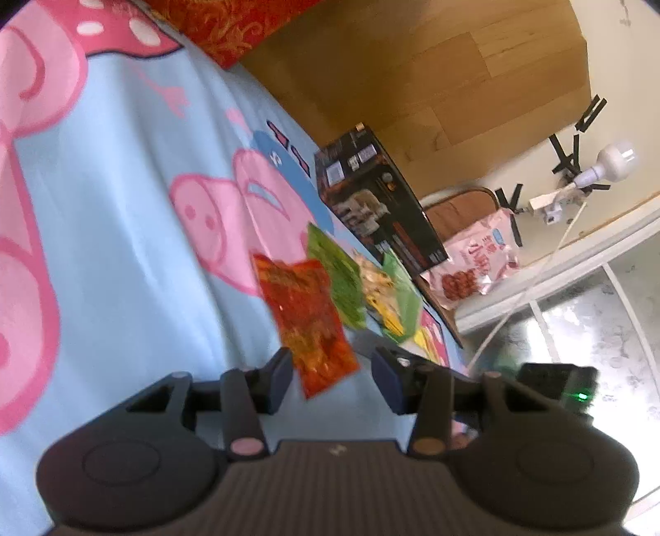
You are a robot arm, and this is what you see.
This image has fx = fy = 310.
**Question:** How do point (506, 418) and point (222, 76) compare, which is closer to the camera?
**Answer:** point (506, 418)

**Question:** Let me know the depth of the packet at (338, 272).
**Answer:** about 9.9 in

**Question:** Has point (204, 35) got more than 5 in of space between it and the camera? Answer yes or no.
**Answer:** yes

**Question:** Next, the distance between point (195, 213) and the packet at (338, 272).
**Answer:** about 5.2 in

